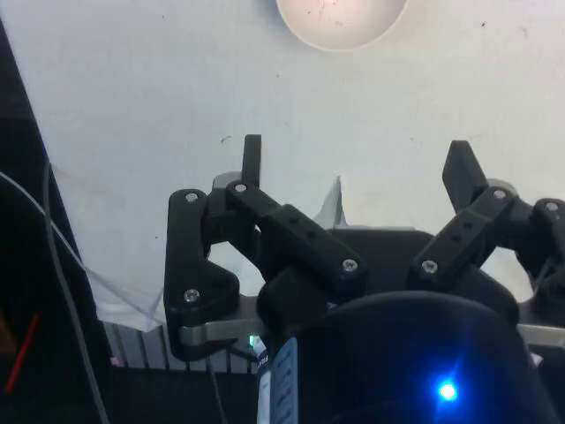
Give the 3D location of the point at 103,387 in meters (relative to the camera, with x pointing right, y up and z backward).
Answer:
(-0.358, -0.329, -1.074)

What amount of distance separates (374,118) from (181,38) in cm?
23.4

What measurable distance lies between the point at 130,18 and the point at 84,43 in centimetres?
6.3

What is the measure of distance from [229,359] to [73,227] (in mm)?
409

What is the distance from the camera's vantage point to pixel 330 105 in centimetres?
61.9

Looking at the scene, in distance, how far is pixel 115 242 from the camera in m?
0.808

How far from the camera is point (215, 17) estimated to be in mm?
550

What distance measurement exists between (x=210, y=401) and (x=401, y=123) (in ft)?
2.296

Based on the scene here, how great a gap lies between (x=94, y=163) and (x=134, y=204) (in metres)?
0.081

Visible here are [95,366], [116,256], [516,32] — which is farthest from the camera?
[95,366]

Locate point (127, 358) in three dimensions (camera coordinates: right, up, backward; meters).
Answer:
(-0.306, -0.267, -1.056)

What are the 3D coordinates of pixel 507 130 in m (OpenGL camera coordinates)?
(0.261, 0.107, -0.635)

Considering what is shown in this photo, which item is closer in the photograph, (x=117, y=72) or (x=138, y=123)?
(x=117, y=72)

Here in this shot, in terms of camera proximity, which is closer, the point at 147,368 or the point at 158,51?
the point at 158,51

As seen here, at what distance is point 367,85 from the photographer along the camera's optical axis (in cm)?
59.9

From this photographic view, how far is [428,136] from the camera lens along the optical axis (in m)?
0.645

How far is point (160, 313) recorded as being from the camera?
3.021 feet

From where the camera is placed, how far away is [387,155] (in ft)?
2.186

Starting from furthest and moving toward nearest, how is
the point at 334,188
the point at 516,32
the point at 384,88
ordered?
the point at 334,188
the point at 384,88
the point at 516,32

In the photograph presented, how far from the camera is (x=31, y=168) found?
713 mm

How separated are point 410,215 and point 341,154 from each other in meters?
0.146

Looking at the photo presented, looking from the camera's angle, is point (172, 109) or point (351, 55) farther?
point (172, 109)

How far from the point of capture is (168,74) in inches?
23.63
